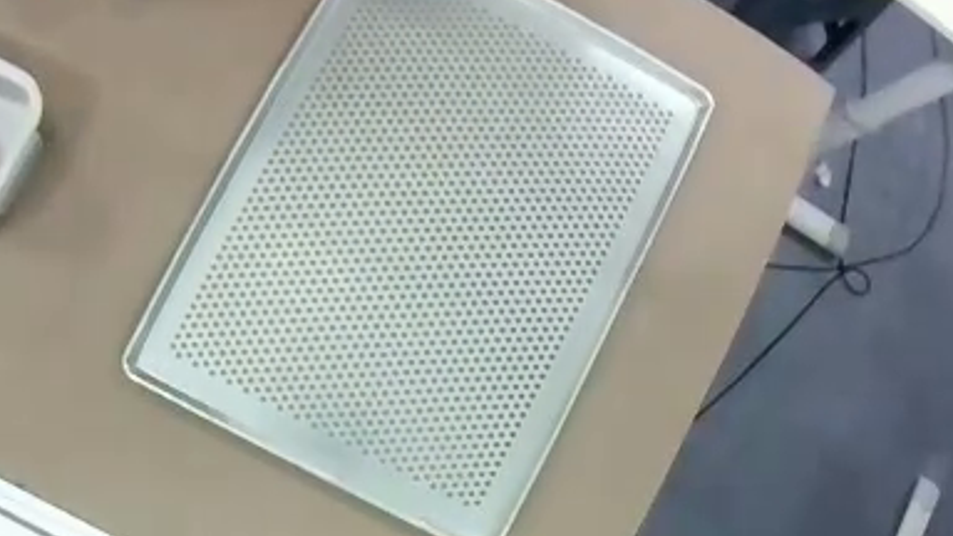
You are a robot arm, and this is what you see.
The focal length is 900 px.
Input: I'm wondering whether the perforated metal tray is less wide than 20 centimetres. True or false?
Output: false
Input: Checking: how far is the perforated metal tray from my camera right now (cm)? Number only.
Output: 65.1
